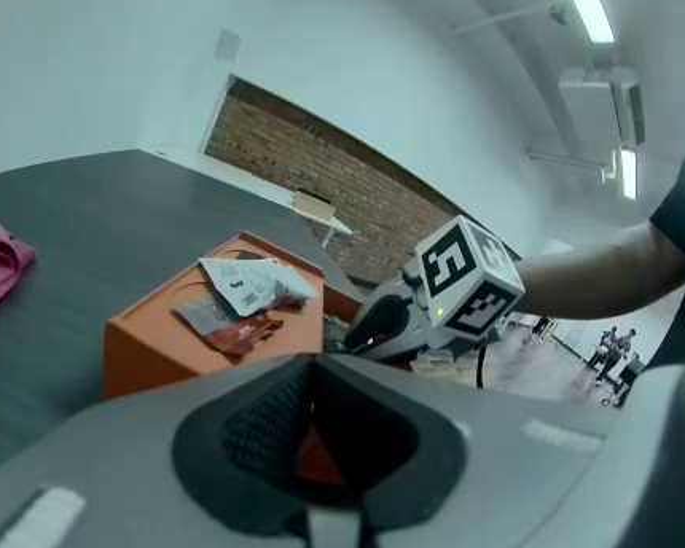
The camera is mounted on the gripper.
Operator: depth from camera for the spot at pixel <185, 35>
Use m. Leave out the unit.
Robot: 0.576
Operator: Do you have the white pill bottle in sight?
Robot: nope
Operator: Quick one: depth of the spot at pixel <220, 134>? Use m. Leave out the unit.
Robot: 1.491
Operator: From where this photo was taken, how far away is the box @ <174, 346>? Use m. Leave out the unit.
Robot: 0.125
